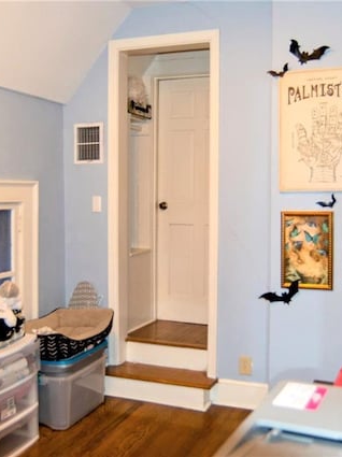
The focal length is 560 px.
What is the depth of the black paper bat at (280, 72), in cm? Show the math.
Edge pixels: (267, 73), (288, 64)
Actual span ≈ 12.6 cm
Span in the image = √((288 − 267)² + (73 − 64)²) = 23 px
Distance = focal length × actual span / span in the image = 560 × 12.6 / 23 = 306.8 cm
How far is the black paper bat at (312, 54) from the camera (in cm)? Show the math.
Edge pixels: (290, 41), (329, 49)
Actual span ≈ 21.7 cm
Span in the image = √((329 − 290)² + (49 − 41)²) = 40 px
Distance = focal length × actual span / span in the image = 560 × 21.7 / 40 = 303.8 cm
